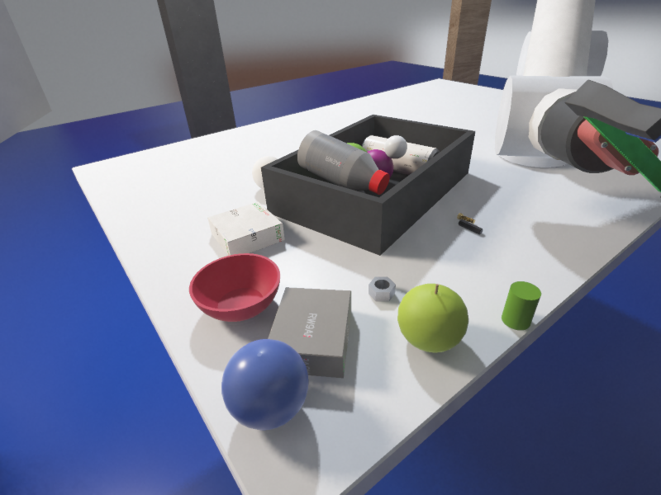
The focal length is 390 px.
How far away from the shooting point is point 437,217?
1.839 ft

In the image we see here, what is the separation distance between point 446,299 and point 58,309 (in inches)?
70.24

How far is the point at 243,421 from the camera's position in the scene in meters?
0.28

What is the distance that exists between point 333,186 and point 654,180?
32.2cm

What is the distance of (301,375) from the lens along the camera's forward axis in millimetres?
287

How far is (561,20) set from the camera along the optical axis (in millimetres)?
512

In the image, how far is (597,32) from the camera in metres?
0.60

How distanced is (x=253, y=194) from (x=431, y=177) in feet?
0.95

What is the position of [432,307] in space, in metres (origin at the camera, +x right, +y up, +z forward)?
(0.087, -0.051, 0.330)

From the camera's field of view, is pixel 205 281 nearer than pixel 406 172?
Yes

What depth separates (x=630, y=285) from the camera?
158.6cm

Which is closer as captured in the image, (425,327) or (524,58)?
(425,327)

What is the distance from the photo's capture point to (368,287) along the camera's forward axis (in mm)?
439

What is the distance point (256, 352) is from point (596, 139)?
0.35m

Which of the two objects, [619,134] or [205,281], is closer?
[619,134]

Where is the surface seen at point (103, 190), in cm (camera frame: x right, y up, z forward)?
(-40.2, 10.2, 68.3)

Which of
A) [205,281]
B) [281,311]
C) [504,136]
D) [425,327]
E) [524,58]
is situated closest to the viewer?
[425,327]

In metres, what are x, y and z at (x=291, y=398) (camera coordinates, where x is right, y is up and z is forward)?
(-0.028, -0.108, 0.276)

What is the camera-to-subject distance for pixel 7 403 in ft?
4.09

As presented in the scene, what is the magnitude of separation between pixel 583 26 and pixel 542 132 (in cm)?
20.0

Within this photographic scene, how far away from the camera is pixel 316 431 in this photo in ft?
0.99

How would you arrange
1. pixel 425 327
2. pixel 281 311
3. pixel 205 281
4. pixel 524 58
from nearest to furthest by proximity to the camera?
pixel 425 327 → pixel 281 311 → pixel 205 281 → pixel 524 58
